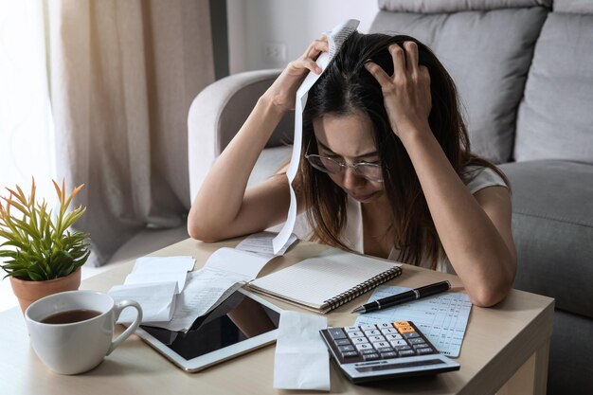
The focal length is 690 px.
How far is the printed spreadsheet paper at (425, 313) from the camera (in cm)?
90.1
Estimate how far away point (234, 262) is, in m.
1.097
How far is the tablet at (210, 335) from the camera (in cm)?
86.5
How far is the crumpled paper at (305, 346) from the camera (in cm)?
79.1
